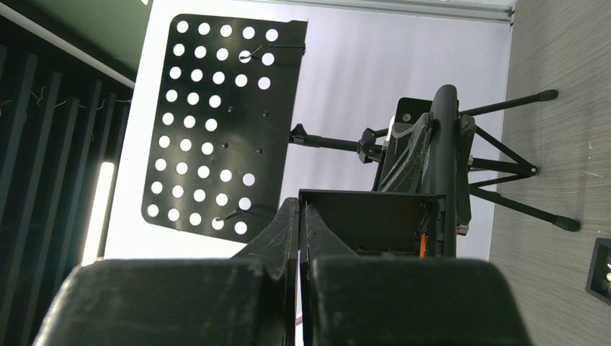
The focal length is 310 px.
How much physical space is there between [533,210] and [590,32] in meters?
0.278

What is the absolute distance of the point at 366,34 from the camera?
802 millimetres

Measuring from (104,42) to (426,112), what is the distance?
257.8 centimetres

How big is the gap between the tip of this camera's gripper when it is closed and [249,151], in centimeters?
41.3

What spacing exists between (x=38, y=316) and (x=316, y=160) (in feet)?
8.845

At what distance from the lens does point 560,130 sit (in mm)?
489

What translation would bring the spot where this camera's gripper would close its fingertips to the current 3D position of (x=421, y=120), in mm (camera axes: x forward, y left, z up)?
(30, -69, 48)

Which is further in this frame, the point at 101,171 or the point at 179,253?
the point at 101,171

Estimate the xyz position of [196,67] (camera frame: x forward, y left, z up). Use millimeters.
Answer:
(568, 203, 195)

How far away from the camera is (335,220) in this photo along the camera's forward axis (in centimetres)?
14.6

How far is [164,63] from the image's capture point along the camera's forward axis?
0.579 metres

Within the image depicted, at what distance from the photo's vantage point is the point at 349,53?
0.803 meters

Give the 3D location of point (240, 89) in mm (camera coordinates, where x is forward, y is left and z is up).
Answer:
(554, 119, 150)

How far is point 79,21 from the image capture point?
2.003 m

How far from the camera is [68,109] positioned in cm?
235.0

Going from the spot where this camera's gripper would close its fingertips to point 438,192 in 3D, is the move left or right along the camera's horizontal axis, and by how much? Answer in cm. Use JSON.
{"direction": "right", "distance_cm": 6.5}

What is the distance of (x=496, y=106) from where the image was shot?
527 mm

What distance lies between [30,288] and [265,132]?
2.693 metres

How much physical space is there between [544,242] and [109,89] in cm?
299.7

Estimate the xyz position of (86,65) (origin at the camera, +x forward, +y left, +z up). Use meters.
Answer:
(2.245, 1.611, 0.791)

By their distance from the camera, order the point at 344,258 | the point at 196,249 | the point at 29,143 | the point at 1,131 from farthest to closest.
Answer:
the point at 29,143, the point at 1,131, the point at 196,249, the point at 344,258

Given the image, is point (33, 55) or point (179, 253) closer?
point (179, 253)

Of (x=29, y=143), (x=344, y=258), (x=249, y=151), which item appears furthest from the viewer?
(x=29, y=143)

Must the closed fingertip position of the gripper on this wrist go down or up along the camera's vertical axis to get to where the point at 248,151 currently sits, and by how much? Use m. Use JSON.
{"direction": "up", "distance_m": 0.057}

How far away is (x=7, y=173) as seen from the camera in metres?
2.079

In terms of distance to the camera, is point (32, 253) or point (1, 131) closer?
point (1, 131)

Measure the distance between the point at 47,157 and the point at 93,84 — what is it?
2.118 feet
